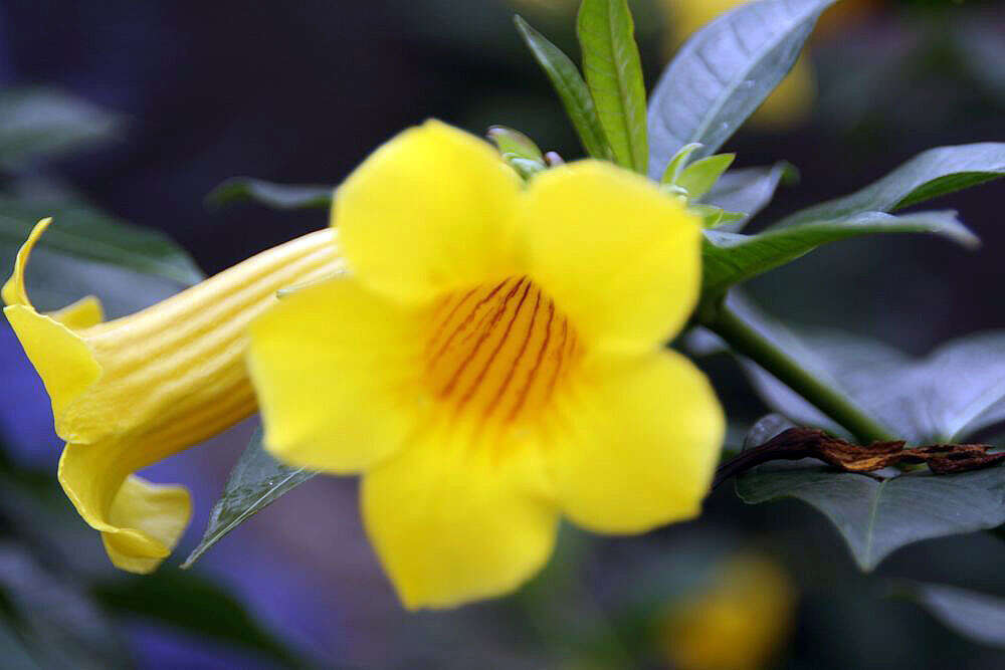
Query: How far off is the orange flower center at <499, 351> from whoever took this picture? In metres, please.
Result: 0.246
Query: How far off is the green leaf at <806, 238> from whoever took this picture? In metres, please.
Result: 0.235
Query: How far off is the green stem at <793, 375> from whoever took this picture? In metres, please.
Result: 0.272
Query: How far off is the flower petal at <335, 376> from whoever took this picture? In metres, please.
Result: 0.217
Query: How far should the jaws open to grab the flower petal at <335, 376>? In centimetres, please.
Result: 2.6
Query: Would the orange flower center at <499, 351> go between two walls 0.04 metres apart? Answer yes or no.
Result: Yes
